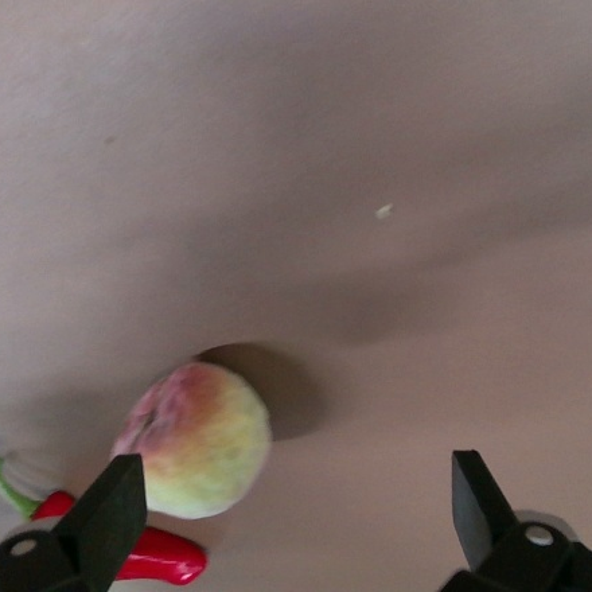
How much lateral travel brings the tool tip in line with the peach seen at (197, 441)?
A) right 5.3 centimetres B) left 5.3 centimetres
B) left 5.3 centimetres

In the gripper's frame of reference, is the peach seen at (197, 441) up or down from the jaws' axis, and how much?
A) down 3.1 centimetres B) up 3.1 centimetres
A) down 3.1 centimetres

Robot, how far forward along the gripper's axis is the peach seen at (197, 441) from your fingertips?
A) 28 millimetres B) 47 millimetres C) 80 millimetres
C) 80 millimetres

